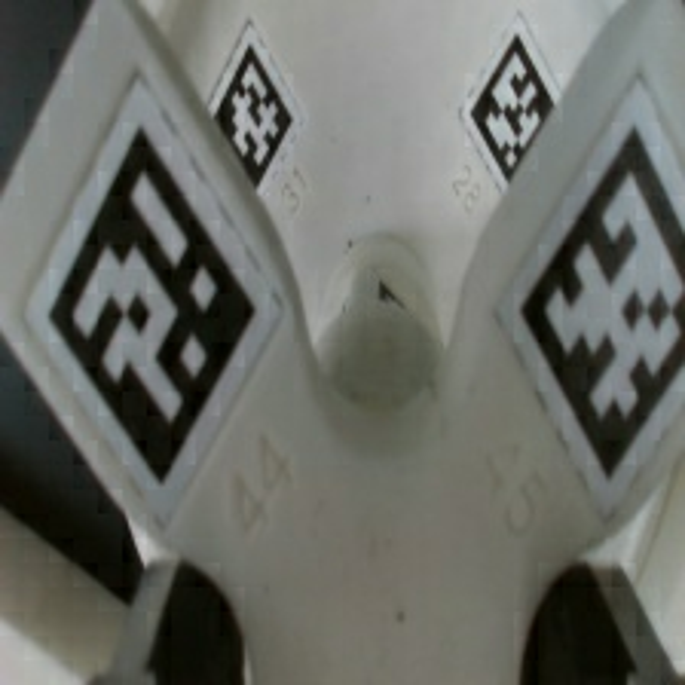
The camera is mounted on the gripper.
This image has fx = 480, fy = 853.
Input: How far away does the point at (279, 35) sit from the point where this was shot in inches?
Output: Approximately 5.9 in.
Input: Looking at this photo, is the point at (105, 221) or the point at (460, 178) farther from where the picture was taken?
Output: The point at (460, 178).
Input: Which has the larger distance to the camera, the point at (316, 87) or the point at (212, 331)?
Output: The point at (316, 87).
